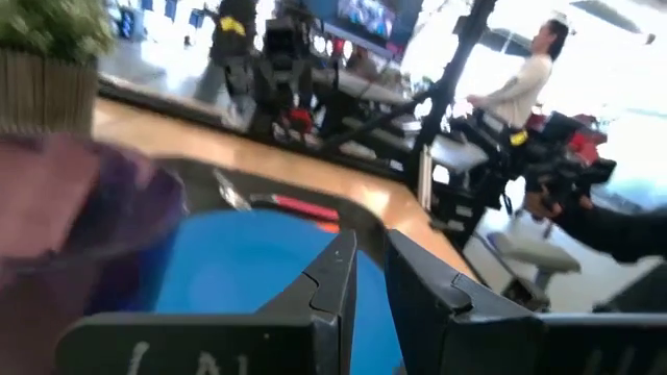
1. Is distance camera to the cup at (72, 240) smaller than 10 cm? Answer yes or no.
no
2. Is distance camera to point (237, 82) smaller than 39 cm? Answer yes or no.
no
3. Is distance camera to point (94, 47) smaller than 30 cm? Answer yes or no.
no
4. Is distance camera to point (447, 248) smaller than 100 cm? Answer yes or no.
yes
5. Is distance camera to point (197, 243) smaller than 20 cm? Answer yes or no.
no
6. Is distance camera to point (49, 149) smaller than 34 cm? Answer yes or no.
yes
